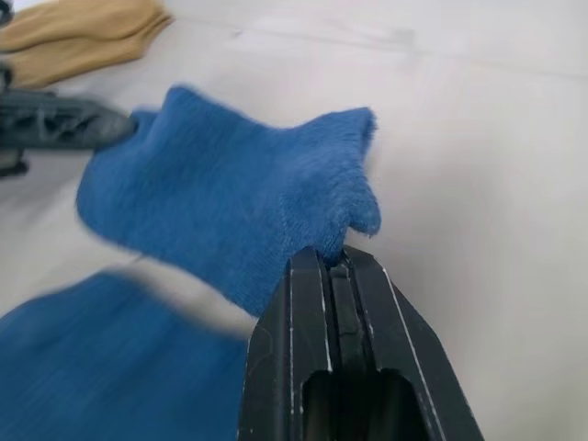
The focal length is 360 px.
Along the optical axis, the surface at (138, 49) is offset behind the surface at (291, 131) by 0.15 m.
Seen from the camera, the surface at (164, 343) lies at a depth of 0.13 m.
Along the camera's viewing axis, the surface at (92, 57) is 0.29 m out.
